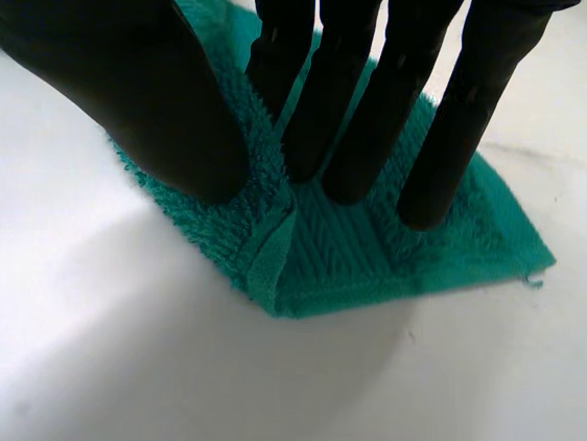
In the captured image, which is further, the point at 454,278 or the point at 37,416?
the point at 454,278

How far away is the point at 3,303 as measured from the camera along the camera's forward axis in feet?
0.383

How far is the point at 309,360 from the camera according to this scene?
12.4cm

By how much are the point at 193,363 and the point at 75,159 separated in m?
0.085

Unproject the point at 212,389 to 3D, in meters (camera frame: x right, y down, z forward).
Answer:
(-0.023, 0.047, 0.115)

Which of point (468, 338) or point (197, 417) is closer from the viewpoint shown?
point (197, 417)

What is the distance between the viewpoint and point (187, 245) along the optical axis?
0.452 ft

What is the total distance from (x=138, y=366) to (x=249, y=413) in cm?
3.3

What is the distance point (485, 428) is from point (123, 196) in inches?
5.42

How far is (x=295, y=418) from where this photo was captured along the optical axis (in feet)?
0.376

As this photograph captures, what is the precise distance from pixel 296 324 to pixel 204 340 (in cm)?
2.8

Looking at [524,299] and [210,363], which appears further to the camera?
[524,299]

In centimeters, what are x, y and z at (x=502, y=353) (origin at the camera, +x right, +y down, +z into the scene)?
(7.0, 4.5, 13.8)

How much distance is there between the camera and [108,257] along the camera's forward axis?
13.0 centimetres

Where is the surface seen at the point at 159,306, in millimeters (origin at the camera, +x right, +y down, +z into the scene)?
(-41, 26, 125)

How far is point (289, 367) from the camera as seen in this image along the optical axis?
0.122 metres

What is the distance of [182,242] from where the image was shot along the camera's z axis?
0.137 meters

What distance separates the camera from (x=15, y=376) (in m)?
0.108

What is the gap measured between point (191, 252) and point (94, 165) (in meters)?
0.050

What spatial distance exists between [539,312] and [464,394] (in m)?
0.048

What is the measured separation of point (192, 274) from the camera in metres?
0.132
